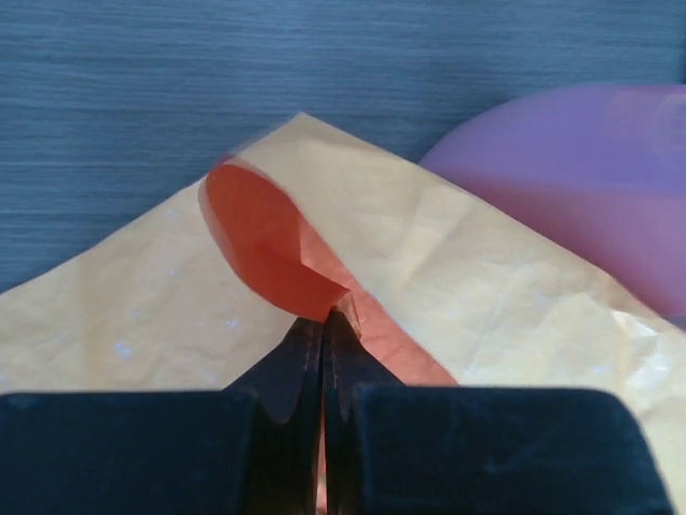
- Does the camera see the spot at pixel (x=224, y=30) from a shorter distance than the spot at pixel (x=590, y=58)? Reply YES or NO.
- YES
- Let me know the depth of the spot at pixel (x=228, y=23). Answer in a sentence.
- The camera depth at the spot at pixel (x=228, y=23) is 24.0 cm.
- Along the viewing direction, how far away is the spot at pixel (x=249, y=318)? Answer in a sentence.
- Looking through the camera, the spot at pixel (x=249, y=318) is about 24.7 cm away.
- distance the spot at pixel (x=590, y=58) and the spot at pixel (x=224, y=30)
Answer in a sentence.
- The vector from the spot at pixel (x=590, y=58) to the spot at pixel (x=224, y=30) has a length of 21.2 cm.
